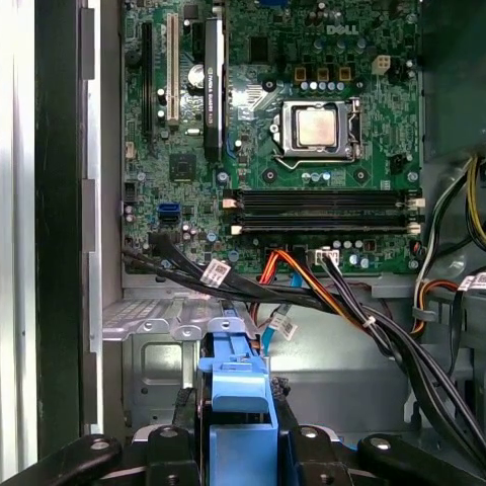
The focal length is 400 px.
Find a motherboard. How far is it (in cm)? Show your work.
Pixel: (271, 110)
Edges: (125, 137), (419, 137)
Span in the image = 419 - 125 = 294 px
Physical span ~ 24.4 cm
Distance from the camera = focal length * physical span / span in the image = 400 * 24.4 / 294 = 33.2 cm
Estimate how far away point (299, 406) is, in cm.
34.5
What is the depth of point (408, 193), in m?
0.32
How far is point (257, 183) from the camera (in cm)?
32.7
